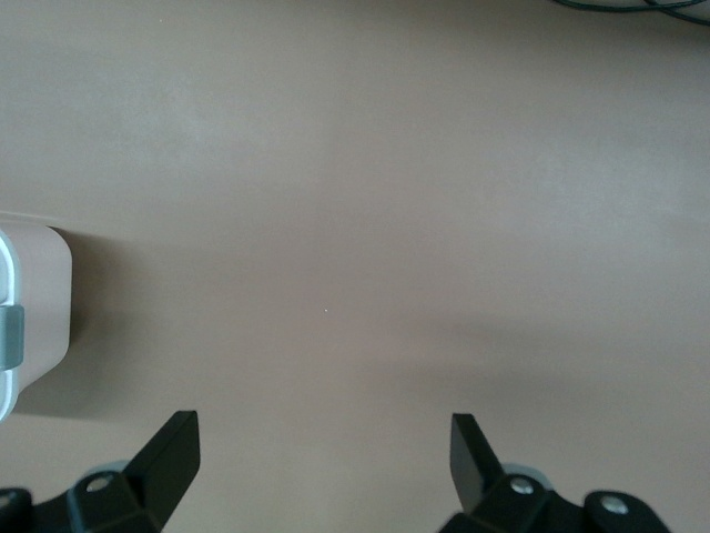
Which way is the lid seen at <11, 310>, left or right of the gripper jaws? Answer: I'm going with left.
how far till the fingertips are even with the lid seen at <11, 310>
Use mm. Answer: The lid seen at <11, 310>: 259 millimetres.
